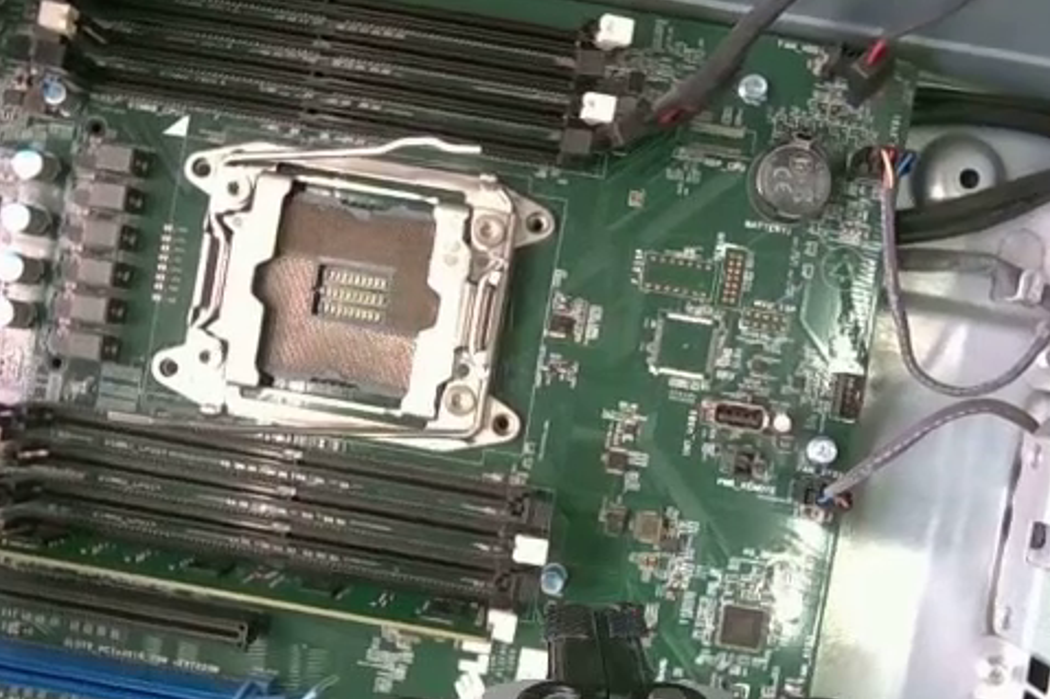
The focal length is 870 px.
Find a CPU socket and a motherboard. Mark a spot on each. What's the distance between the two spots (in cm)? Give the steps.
CPU socket: pixel (354, 274), depth ≈ 23.7 cm
Motherboard: pixel (297, 358), depth ≈ 23.7 cm
Gap across the image ≈ 2.8 cm
Depth gap = 23.7 − 23.7 = 0.0 cm
Distance = √(gap across the image² + depth gap²) = √(2.8² + 0.0²) = 2.8 cm
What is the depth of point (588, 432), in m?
0.239
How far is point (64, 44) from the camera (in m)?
0.223
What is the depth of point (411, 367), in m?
0.236
